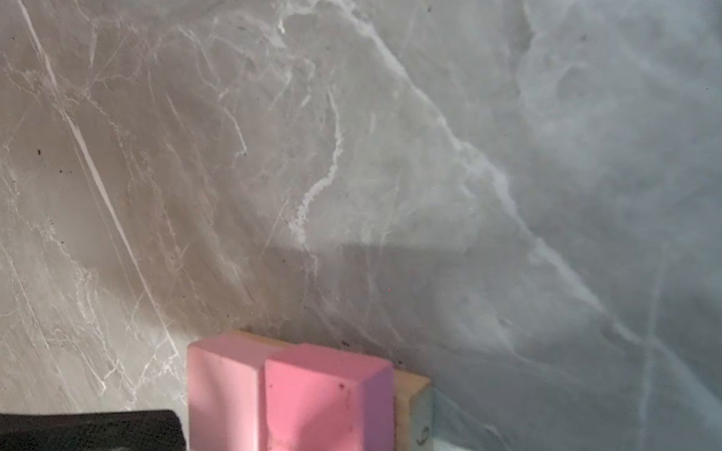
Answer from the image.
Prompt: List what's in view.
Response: Blocks, a dark textured object, a grey marbled surface

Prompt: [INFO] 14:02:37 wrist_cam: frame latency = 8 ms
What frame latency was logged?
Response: 8 ms

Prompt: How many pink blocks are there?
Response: There are two pink blocks.

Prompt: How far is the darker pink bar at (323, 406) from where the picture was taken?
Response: 91 millimetres

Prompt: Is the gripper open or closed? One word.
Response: Unclear

